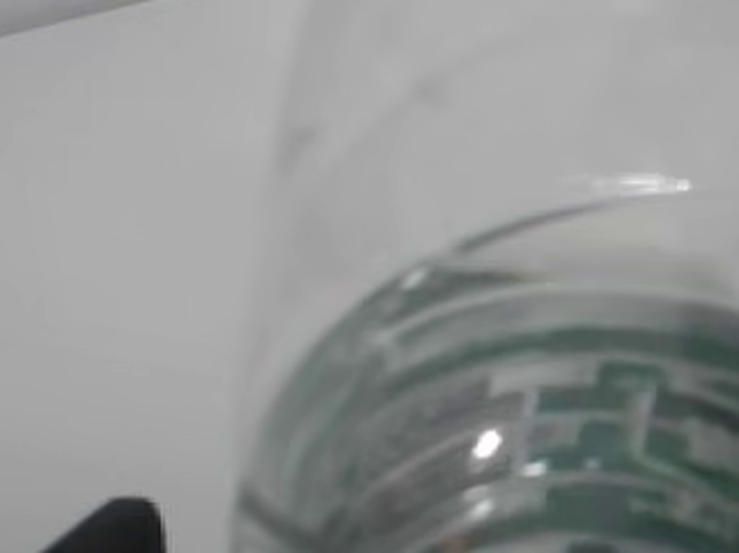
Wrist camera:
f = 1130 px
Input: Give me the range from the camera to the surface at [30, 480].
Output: 19.2cm.
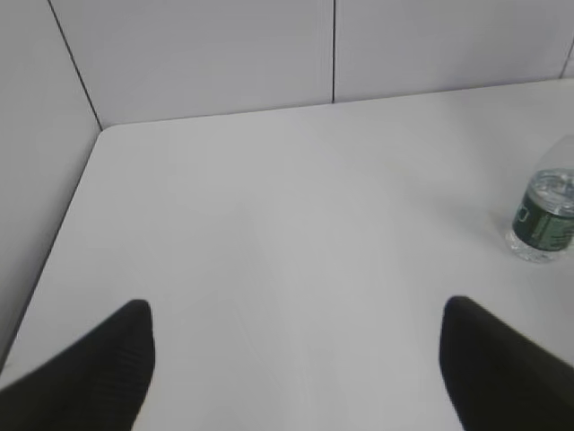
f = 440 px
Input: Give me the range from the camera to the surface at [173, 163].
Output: 66.2cm.
